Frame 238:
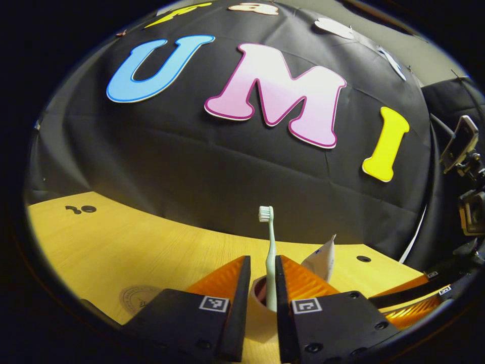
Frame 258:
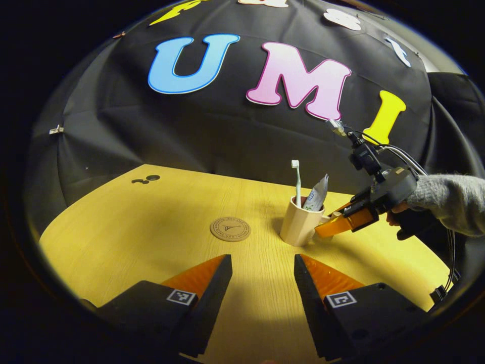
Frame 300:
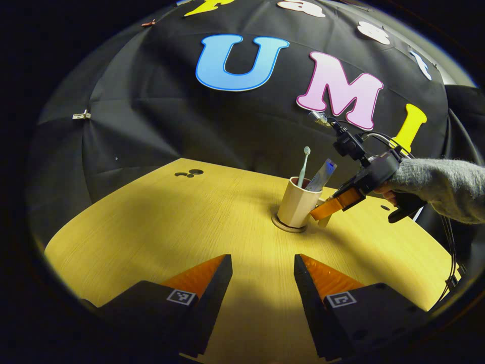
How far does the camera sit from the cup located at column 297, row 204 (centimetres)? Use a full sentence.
The cup located at column 297, row 204 sits 31.6cm from the camera.

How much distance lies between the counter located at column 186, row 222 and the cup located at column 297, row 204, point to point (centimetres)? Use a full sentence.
The cup located at column 297, row 204 lies at a distance from the counter located at column 186, row 222 of about 23.6cm.

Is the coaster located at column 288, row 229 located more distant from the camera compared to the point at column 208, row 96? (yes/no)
No

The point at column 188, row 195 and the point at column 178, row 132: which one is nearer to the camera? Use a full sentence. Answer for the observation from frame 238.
Comparing how far the point at column 188, row 195 and the point at column 178, row 132 are from the camera, the nearer is the point at column 178, row 132.

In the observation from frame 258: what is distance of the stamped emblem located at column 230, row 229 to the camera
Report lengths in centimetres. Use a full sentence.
The stamped emblem located at column 230, row 229 sits 35.0cm from the camera.

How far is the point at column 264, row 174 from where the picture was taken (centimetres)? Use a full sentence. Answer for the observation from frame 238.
The distance between the camera and the point at column 264, row 174 comes out to 39.7cm.

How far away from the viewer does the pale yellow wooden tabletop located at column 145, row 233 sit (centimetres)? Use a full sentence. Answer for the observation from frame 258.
Measured from the camera, the pale yellow wooden tabletop located at column 145, row 233 is 28.7cm away.

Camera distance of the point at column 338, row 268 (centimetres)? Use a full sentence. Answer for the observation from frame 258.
The camera is separated from the point at column 338, row 268 by 23.8cm.

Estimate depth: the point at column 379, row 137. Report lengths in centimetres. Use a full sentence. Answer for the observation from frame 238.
The distance from the camera to the point at column 379, row 137 is 37.1cm.

